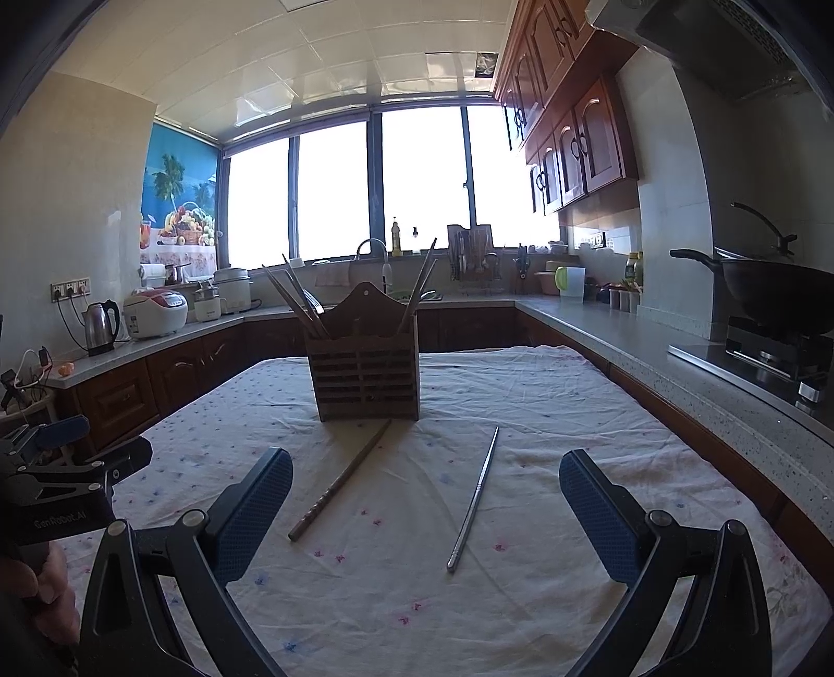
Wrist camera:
The slatted holder width? Use m. Answer in JSON.
=> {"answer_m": 0.149}
What is the distance between the wooden chopstick at (360, 456) and the slatted holder at (363, 370), measured point to point? Use m. Answer in JSON.
=> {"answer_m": 0.122}
Depth reading at the wooden chopstick at (360, 456)? Use m. Answer in JSON.
=> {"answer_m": 0.334}
